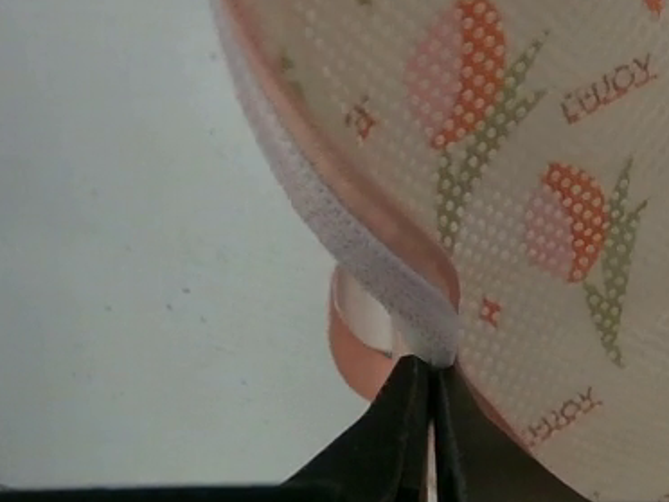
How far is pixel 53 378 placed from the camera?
1.360ft

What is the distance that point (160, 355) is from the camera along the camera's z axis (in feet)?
1.221

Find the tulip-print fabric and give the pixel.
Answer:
(655, 81)

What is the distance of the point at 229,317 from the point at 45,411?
15.9 centimetres

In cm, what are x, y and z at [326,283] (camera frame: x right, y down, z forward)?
(-0.3, 1.4, 30.8)

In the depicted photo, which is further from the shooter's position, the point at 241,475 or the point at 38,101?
the point at 38,101

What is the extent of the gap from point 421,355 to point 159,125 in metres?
0.205

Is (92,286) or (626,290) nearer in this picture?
(626,290)

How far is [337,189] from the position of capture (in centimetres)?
14.1

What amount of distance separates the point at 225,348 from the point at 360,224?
0.225 meters

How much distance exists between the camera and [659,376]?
191 millimetres

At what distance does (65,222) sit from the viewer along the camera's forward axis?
14.05 inches

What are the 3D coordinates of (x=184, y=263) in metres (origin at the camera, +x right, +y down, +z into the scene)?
(-0.068, 0.006, 0.339)

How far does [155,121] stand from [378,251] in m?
0.196

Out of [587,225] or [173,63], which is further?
[173,63]

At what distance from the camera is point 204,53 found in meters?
0.287

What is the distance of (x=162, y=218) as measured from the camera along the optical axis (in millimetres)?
332

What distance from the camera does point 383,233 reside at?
142 mm
